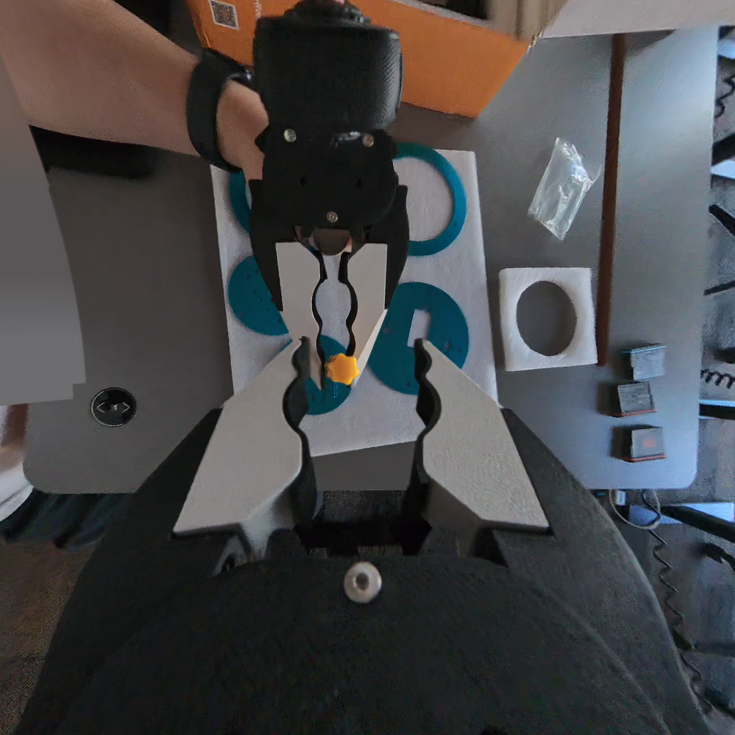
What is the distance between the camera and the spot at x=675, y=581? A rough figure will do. 131 centimeters
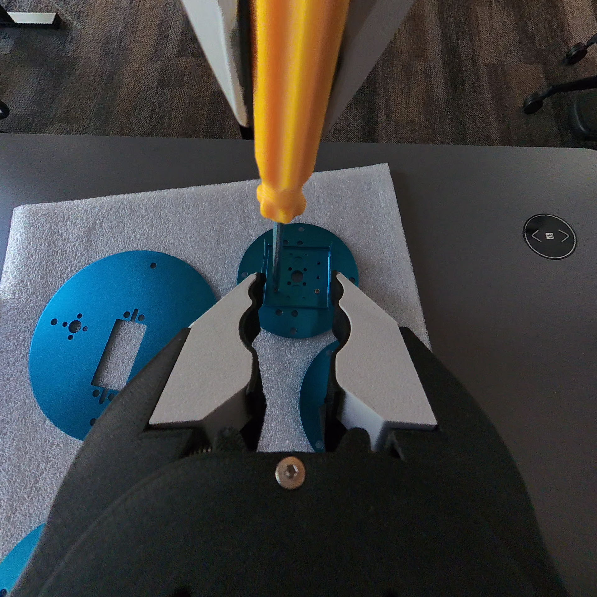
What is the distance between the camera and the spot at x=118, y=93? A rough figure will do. 114 centimeters
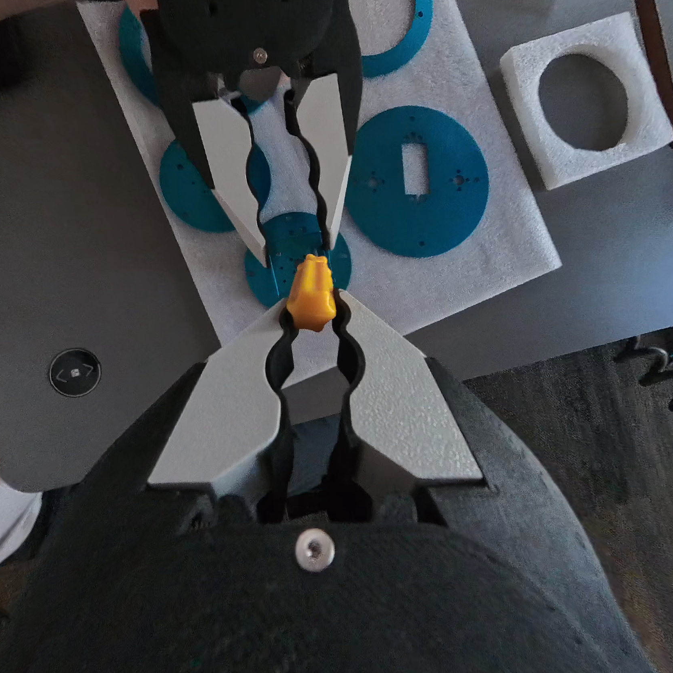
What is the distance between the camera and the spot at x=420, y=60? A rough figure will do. 26 centimeters
